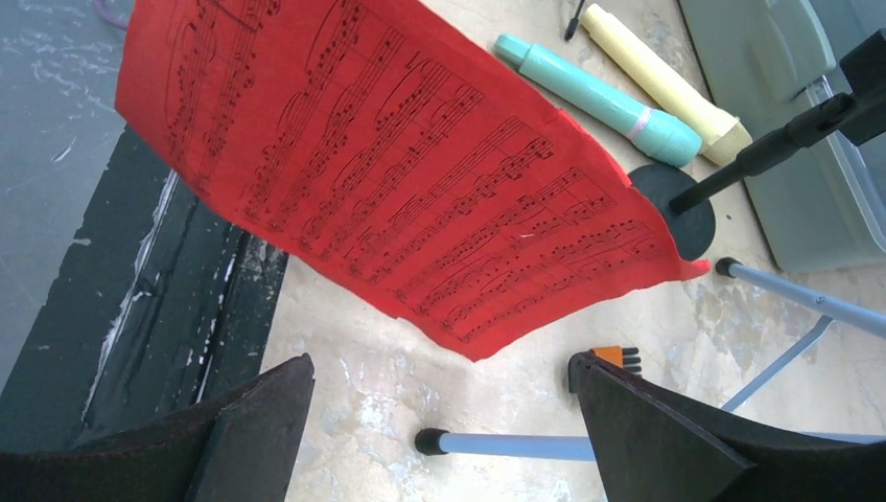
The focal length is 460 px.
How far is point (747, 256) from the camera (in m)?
0.48
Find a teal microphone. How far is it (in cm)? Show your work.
Location: (659, 135)
Edge pixels: (494, 48), (695, 154)
Size in pixels = √((695 - 494)² + (154 - 48)²) = 227 px
Physical size ≈ 23.4 cm
Depth = focal length · physical size / size in pixels = 460 · 23.4 / 227 = 47.4 cm
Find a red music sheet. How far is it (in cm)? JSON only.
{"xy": [346, 128], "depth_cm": 20.1}
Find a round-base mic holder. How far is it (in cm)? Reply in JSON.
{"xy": [662, 182], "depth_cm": 46.1}
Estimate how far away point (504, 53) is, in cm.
47.7
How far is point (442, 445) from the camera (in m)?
0.32
